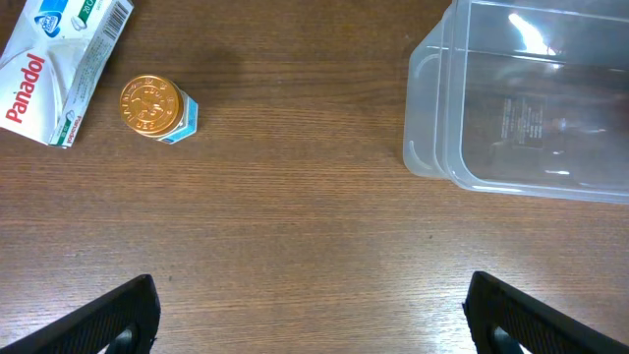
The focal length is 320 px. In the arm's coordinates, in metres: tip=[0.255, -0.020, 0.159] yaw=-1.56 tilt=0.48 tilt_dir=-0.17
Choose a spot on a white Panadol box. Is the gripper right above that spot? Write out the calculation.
White Panadol box: pixel (66, 32)
Where the gripper would land: (295, 222)
Gap right in the image ≈ -0.162 m
Gap up in the image ≈ 0.136 m
Image right, in the arm's axes = (cos(yaw), sin(yaw)) = (cos(-1.56), sin(-1.56)) = (0.011, -1.000)
Image up, in the arm's axes = (-sin(yaw), cos(yaw)) = (1.000, 0.011)
Move = gap right × image right + gap up × image up = -0.162 × (0.011, -1.000) + 0.136 × (1.000, 0.011) = (0.134, 0.163) m
New position = tip + move = (0.255, -0.020) + (0.134, 0.163) = (0.389, 0.143) m
Length of the move = √(0.134² + 0.163²) = 0.211 m
Lined up (within 0.02 m)? 0.211 ≥ 0.02, so no
